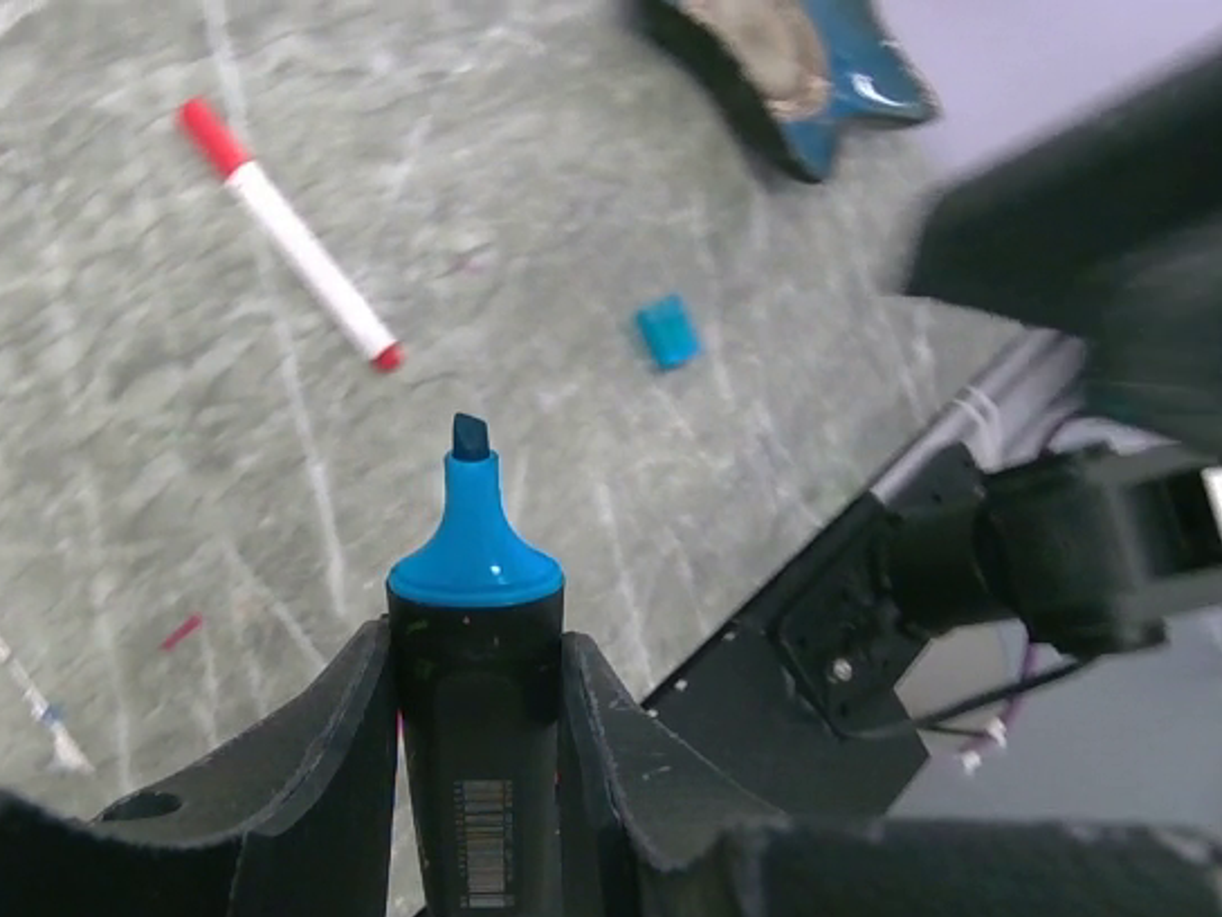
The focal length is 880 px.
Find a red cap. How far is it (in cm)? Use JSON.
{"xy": [207, 133], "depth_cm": 32.9}
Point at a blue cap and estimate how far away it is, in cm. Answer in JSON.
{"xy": [472, 563], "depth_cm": 12.9}
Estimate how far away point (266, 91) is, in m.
0.35
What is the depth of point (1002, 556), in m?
0.39
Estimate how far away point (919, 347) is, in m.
0.53
